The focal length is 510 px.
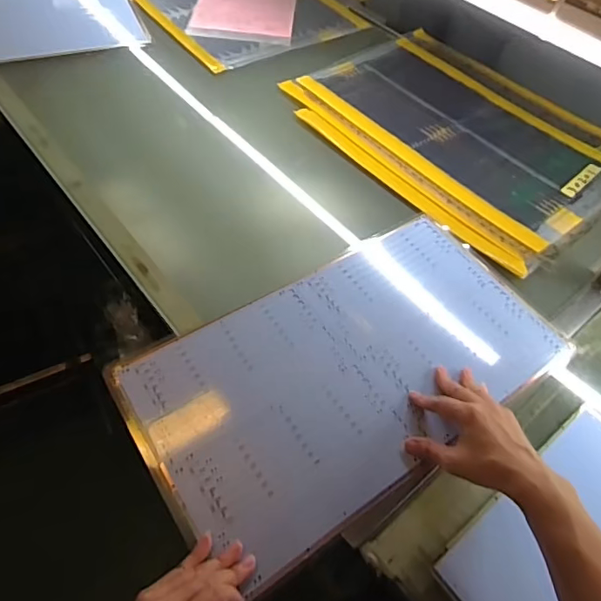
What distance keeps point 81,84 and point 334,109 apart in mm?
478

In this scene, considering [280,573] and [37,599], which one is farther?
[37,599]

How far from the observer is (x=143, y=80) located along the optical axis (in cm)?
97.6

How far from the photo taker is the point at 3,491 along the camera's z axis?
128.9 cm

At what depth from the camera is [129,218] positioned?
2.398 feet

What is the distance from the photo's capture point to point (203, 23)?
1.07 meters

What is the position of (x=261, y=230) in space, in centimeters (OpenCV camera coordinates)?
(-5.6, -10.1, 72.7)

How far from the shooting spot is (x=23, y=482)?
4.346ft

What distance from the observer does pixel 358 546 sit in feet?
1.61

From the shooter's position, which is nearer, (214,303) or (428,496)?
(428,496)

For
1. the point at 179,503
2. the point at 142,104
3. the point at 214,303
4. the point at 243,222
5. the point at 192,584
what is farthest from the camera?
the point at 142,104

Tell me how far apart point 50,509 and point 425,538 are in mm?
1216

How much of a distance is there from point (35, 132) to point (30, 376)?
0.68m

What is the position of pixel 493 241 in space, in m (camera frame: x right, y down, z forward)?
(0.281, -0.086, 0.746)

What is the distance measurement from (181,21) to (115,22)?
0.74 meters

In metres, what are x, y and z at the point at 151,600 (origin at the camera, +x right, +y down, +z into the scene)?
(-0.118, 0.237, 0.412)

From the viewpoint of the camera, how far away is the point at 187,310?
2.105 ft

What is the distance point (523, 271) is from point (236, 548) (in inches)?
20.14

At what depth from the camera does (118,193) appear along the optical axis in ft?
2.48

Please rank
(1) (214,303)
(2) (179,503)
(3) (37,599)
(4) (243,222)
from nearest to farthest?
(2) (179,503)
(1) (214,303)
(4) (243,222)
(3) (37,599)

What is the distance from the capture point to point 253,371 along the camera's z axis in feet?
1.91

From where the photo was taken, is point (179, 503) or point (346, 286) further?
point (346, 286)

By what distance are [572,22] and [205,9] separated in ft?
2.70
